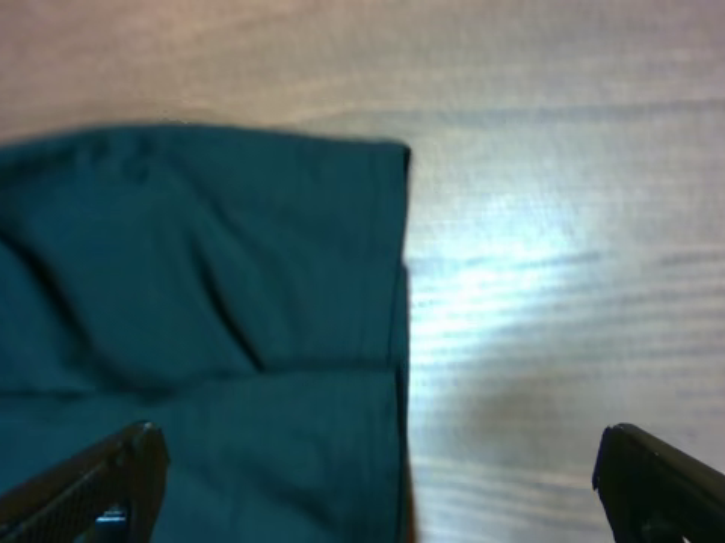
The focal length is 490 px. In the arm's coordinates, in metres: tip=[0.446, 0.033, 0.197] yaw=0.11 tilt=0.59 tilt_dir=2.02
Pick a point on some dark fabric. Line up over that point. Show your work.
Dark fabric: pixel (154, 273)
Where the gripper would land: (455, 368)
Gap right in the picture ~ -0.212 m
Gap up in the picture ~ 0.062 m
Picture right, in the arm's axes = (cos(yaw), sin(yaw)) = (cos(0.11), sin(0.11)) = (0.994, 0.110)
Picture up, in the arm's axes = (-sin(yaw), cos(yaw)) = (-0.110, 0.994)
Move = gap right * picture right + gap up * picture up = -0.212 * (0.994, 0.110) + 0.062 * (-0.110, 0.994) = (-0.218, 0.038) m
New position = tip + move = (0.446, 0.033) + (-0.218, 0.038) = (0.228, 0.071) m
Distance to move = sqrt((-0.218)**2 + 0.038**2) = 0.221 m
Lined up before moving (within 0.02 m)? 0.221 >= 0.02, so no
